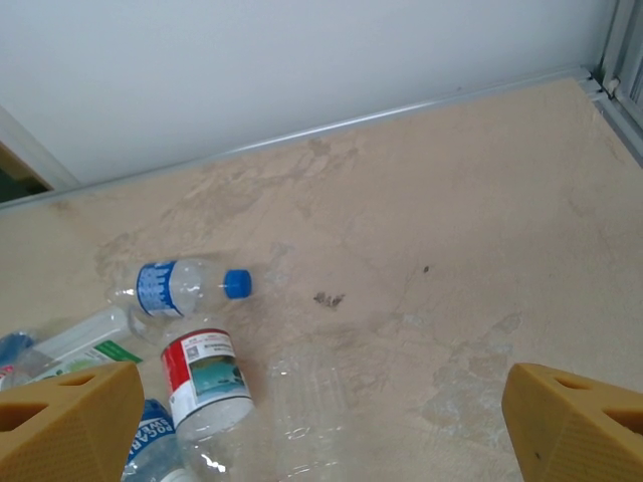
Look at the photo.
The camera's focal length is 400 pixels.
- After spinning the image half a turn, is the red-labelled bottle at [206, 377] on the right-hand side?
- yes
- If you rotated this photo by 180 degrees, would the red-labelled bottle at [206, 377] be the lower of the two, compared with the blue-labelled bottle at [176, 286]?
- no
- In a Cartesian frame with y pointing up over the image, would subtracting the y of the red-labelled bottle at [206, 377] from the y of the blue-labelled bottle at [176, 286] give a positive or negative number?
- positive
- Panning which way, right or left, would carry the blue-labelled bottle at [176, 286] out of view before it ever reaches the centre?
- right
- Which way should the blue-labelled bottle at [176, 286] be pushed to move it toward the middle of the photo, right or left?
- right
- To grab the red-labelled bottle at [206, 377], should the gripper move toward the left or right side of the image?
- left
